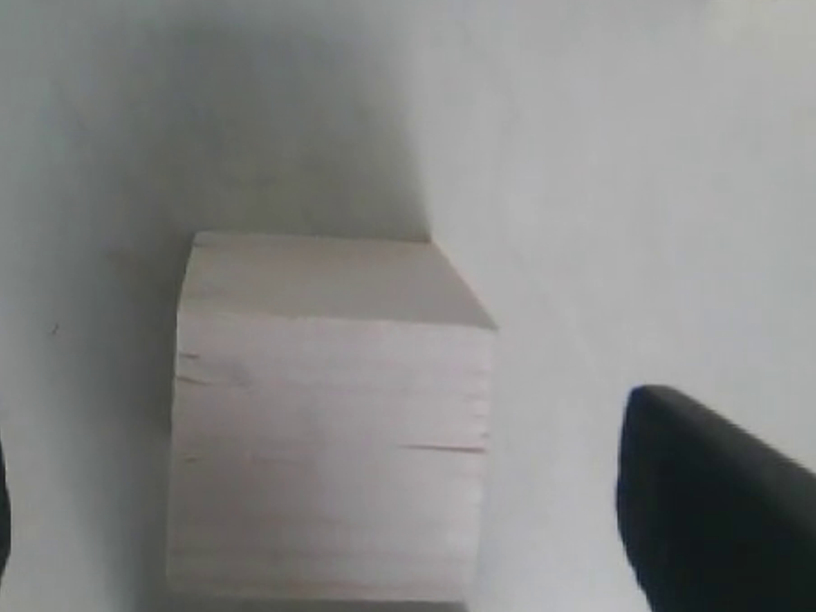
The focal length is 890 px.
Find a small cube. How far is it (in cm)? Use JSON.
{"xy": [333, 358], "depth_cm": 13.6}
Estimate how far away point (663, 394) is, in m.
0.114
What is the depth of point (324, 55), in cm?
17.6
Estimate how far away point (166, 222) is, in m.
0.181
